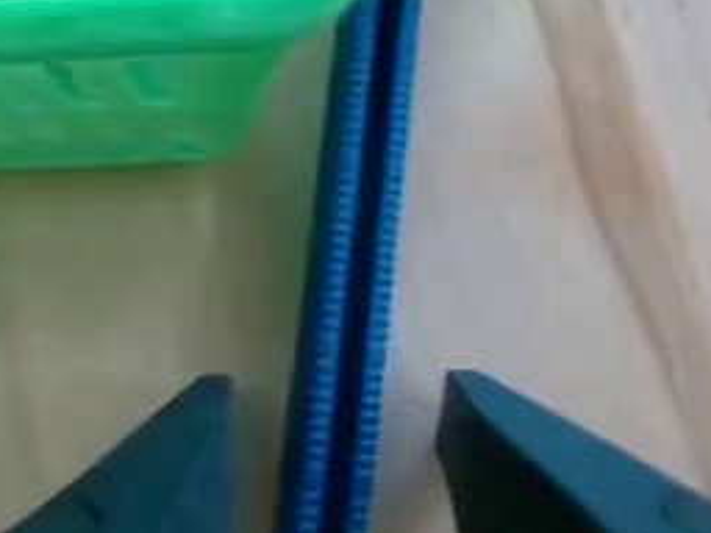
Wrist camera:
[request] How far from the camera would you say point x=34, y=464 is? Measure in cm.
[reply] about 10.5 cm
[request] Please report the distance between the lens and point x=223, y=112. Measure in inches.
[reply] about 3.6 in
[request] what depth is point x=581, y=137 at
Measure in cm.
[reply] about 12.0 cm
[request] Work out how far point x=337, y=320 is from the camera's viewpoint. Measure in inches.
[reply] about 4.1 in
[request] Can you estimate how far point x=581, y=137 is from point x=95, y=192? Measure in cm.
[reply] about 6.3 cm
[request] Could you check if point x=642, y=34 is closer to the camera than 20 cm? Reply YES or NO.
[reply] YES
